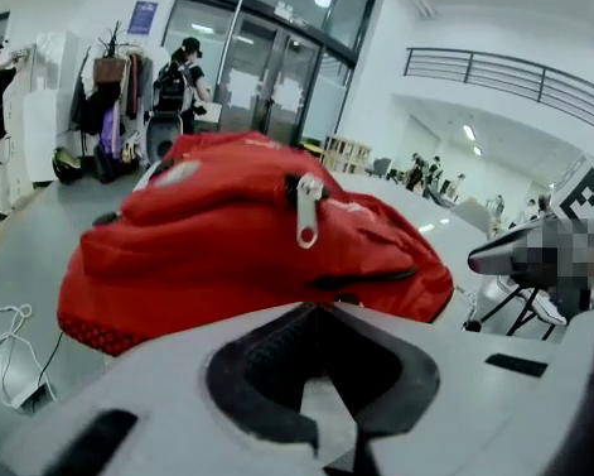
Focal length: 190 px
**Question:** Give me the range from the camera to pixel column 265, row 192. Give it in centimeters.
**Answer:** 10.4 centimeters.

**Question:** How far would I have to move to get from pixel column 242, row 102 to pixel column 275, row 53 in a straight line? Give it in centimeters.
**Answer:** 102.1 centimeters.

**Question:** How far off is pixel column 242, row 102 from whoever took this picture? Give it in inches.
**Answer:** 102.6 inches.

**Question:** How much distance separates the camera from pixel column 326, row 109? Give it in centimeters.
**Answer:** 341.8 centimeters.

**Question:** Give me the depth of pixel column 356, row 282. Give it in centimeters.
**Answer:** 17.9 centimeters.

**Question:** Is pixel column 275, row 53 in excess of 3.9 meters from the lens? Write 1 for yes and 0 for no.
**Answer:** 0

